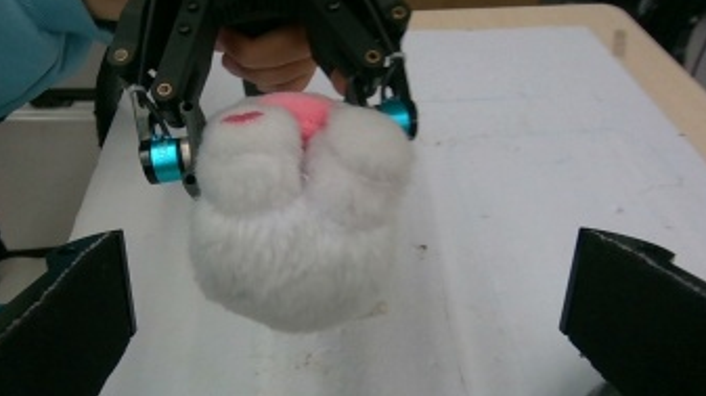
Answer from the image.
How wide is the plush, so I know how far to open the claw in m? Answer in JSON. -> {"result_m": 0.040}
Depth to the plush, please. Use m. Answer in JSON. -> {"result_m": 0.091}
